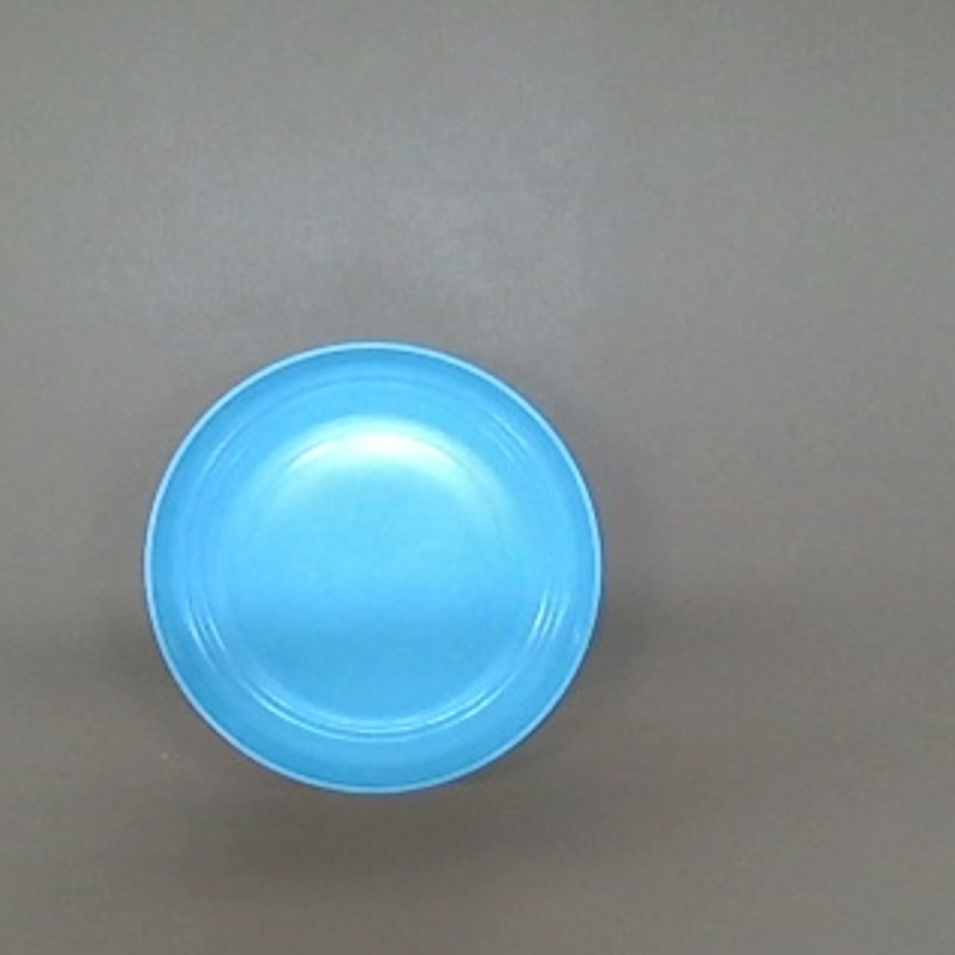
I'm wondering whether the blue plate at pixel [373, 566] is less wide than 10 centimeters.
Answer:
no
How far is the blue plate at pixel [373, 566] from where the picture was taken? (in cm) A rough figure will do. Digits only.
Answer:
52
